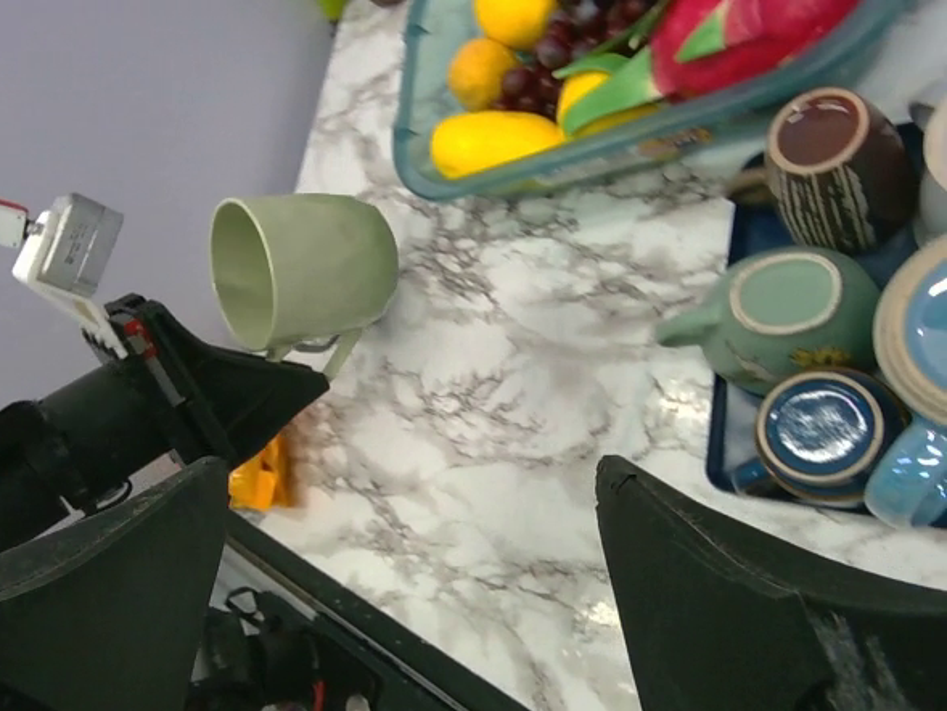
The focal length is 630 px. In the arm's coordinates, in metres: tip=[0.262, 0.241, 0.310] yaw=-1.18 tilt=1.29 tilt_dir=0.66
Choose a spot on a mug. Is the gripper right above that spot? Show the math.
Mug: at (312, 259)
Where the gripper would land: (777, 537)
Offset right in the image ≈ -0.157 m
Offset up in the image ≈ 0.150 m
Image right, in the arm's axes = (cos(yaw), sin(yaw)) = (cos(-1.18), sin(-1.18)) = (0.381, -0.925)
Image up, in the arm's axes = (-sin(yaw), cos(yaw)) = (0.925, 0.381)
Move = offset right · image right + offset up · image up = -0.157 · (0.381, -0.925) + 0.150 · (0.925, 0.381) = (0.079, 0.202) m
Target = tip + move = (0.262, 0.241) + (0.079, 0.202) = (0.341, 0.443) m
Distance to move = √(0.079² + 0.202²) = 0.217 m
Lined up (within 0.02 m)? 0.217 ≥ 0.02, so no
